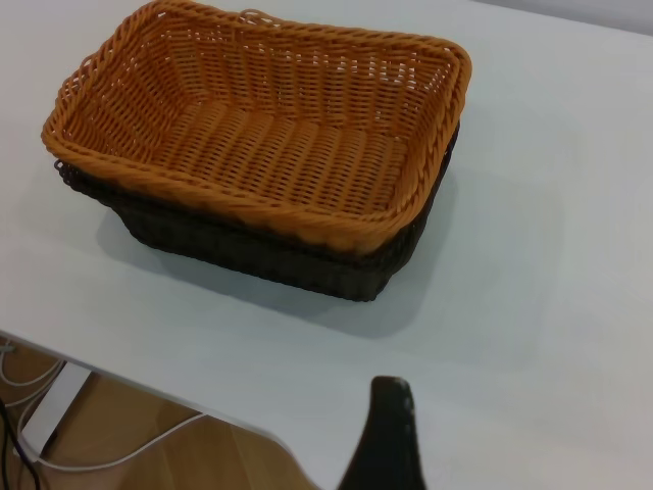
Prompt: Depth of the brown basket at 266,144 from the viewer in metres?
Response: 0.568 m

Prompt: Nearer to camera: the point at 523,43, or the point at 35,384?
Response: The point at 523,43

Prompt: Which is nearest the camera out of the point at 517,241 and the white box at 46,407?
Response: The point at 517,241

